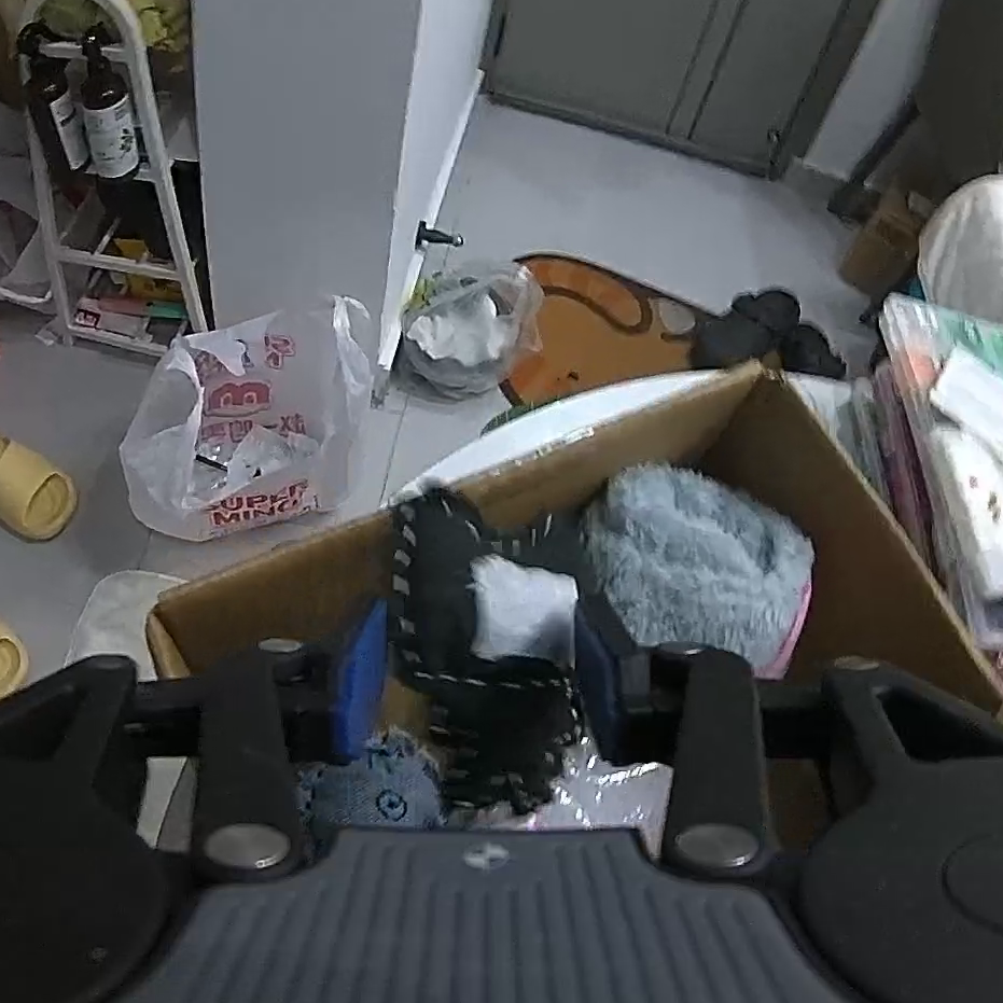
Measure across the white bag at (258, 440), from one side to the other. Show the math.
True size: about 25.1 cm
Edges: (232, 325), (277, 522)
Apparent size = sqrt((277 - 232)^2 + (522 - 325)^2) = 202 px
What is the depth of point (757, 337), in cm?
135.2
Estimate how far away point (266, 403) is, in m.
0.99
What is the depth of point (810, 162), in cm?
173.5
